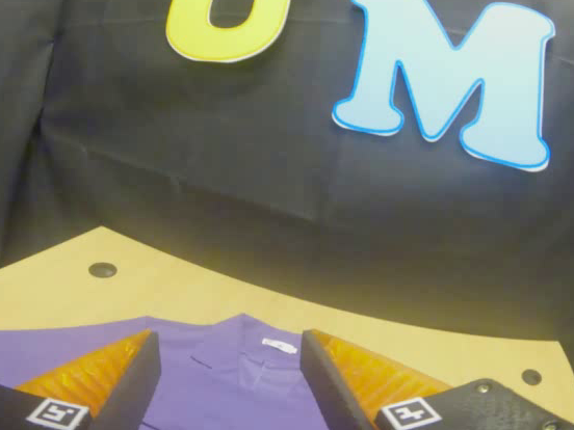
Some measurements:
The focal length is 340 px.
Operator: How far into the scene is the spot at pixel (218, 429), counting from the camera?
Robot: 28.8 centimeters
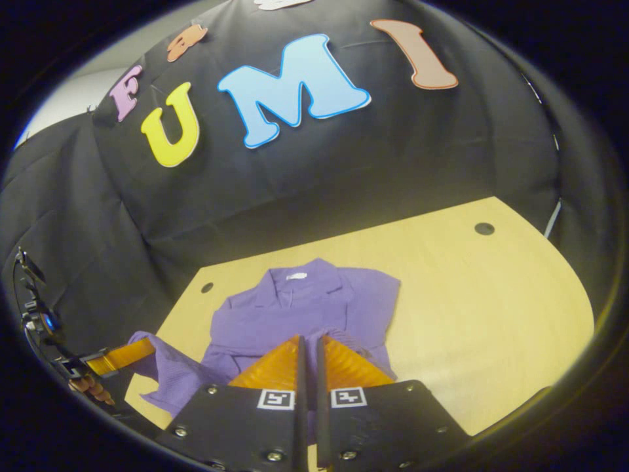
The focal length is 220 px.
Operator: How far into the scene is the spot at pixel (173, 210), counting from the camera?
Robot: 68.7 centimeters
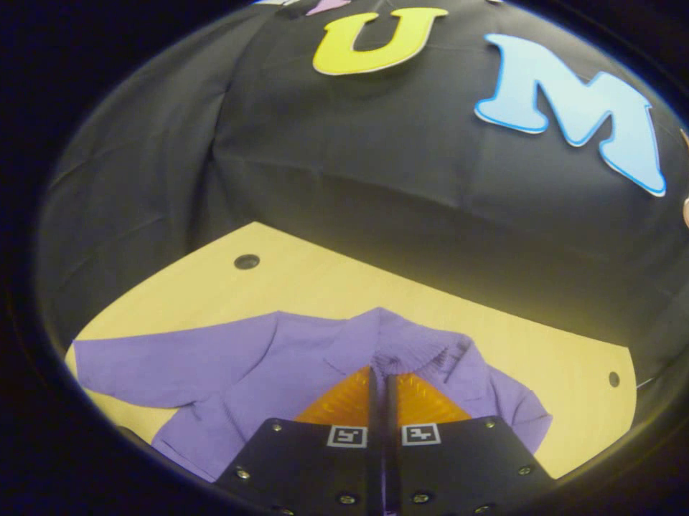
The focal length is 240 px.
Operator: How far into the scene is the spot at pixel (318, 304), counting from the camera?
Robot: 35.8 centimeters
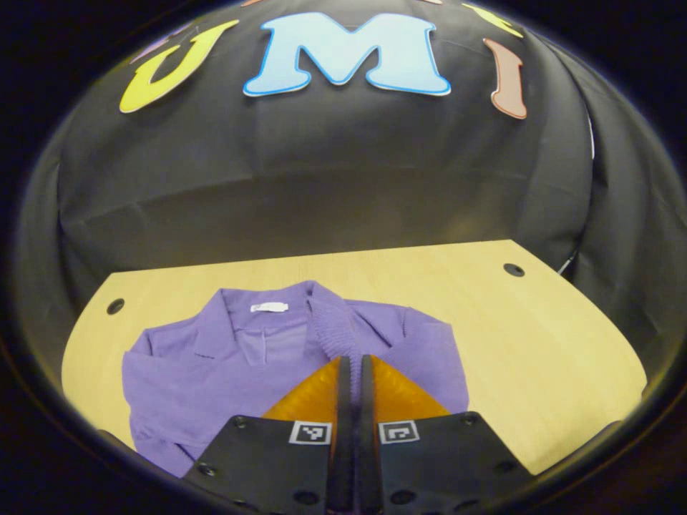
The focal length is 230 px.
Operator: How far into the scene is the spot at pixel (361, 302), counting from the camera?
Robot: 32.9 centimeters
